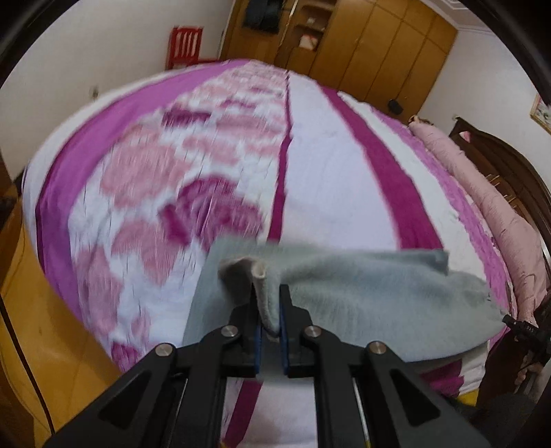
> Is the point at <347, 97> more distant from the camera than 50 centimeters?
yes
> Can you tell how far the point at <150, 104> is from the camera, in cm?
around 32 centimeters
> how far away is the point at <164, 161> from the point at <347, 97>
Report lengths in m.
around 1.45 meters
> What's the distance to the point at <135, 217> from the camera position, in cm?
around 21 centimeters
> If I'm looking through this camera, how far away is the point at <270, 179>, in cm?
around 29 centimeters
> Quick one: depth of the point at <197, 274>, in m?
around 0.21 meters
